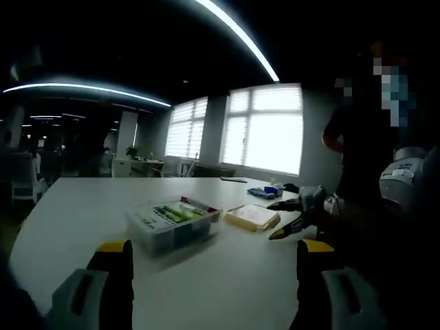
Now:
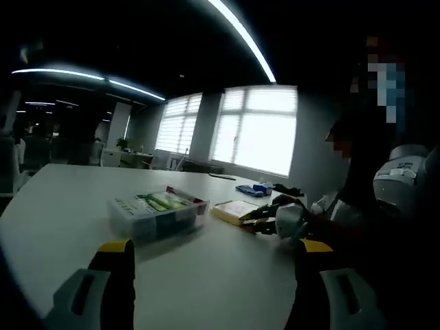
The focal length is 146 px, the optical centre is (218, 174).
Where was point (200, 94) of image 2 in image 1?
[205, 98]
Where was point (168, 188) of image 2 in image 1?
[182, 198]
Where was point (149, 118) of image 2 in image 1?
[157, 125]
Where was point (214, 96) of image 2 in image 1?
[220, 99]
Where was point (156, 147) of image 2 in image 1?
[166, 153]
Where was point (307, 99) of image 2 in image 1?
[311, 96]
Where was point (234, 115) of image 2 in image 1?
[241, 117]
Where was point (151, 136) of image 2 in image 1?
[160, 143]
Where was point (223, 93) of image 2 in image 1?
[229, 96]
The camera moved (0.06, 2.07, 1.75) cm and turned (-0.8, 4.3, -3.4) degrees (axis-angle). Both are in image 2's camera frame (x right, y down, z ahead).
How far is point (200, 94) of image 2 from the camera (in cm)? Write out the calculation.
Match in image 1: (205, 98)
Lens distortion: too large to triangulate
Depth ~ 355.9 cm
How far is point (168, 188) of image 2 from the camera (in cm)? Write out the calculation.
Match in image 1: (182, 198)
Lens distortion: small
Without the rotation = (182, 198) rotated by (0.8, -4.3, 3.4) degrees = (169, 194)
Shift in y = 194 - 188 = 6 px, too small to triangulate
Depth ~ 43.6 cm
